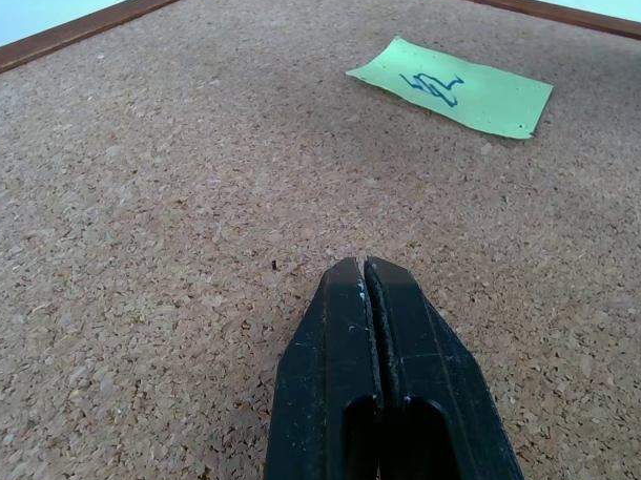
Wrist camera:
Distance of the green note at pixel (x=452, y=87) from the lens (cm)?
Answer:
Roughly 17.5 cm
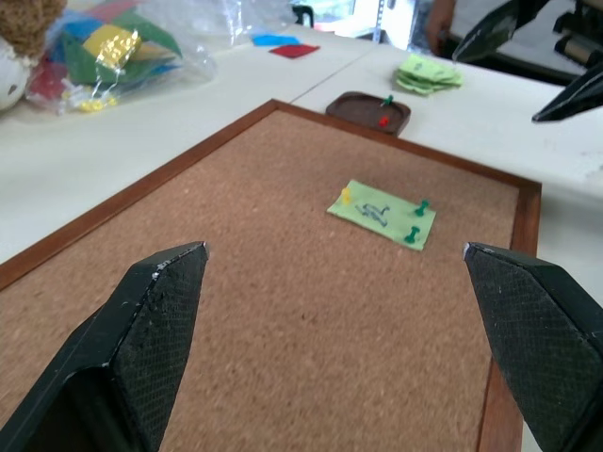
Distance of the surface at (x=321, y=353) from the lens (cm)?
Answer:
Roughly 19.8 cm
